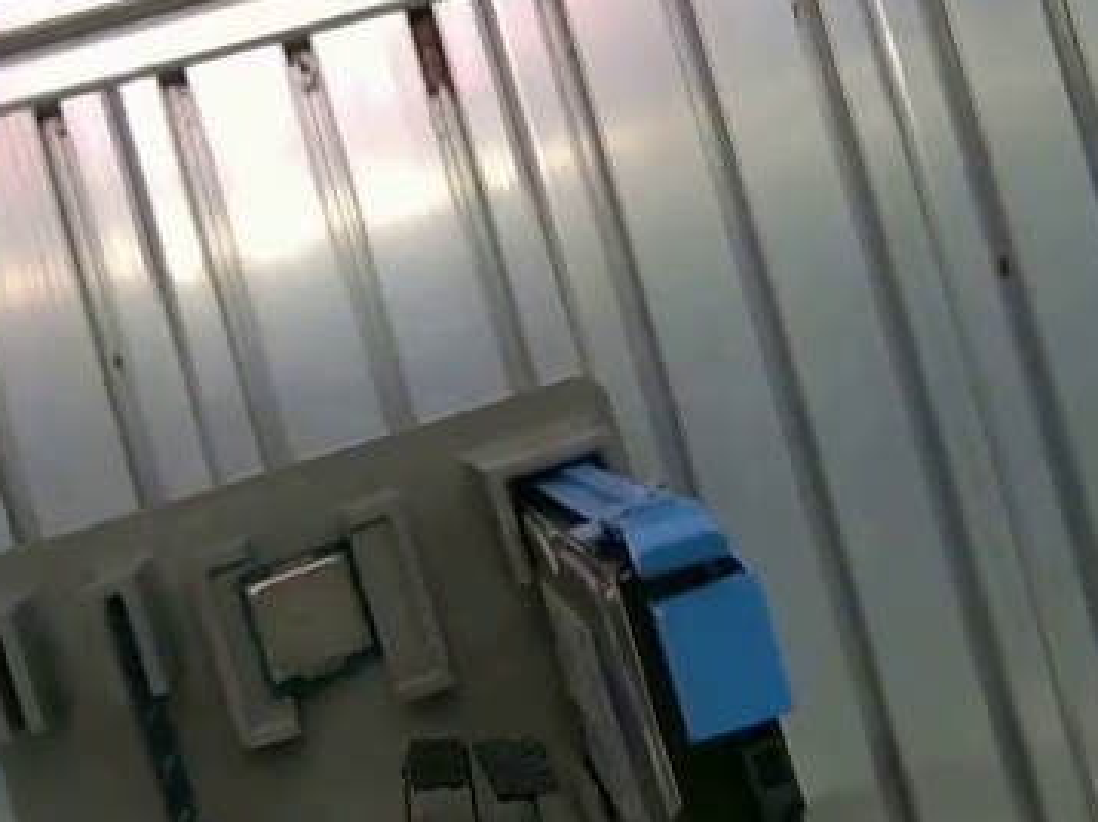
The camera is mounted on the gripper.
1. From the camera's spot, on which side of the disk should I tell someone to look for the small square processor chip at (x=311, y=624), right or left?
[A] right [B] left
[B] left
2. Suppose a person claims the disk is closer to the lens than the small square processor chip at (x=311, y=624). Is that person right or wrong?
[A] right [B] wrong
[A] right
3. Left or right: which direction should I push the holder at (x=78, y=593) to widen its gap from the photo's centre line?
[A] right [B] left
[B] left
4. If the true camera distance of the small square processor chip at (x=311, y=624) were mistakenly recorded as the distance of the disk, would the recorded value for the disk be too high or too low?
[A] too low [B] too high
[B] too high
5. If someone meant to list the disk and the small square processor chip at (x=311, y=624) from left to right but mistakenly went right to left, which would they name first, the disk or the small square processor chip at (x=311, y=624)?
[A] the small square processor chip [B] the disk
[B] the disk
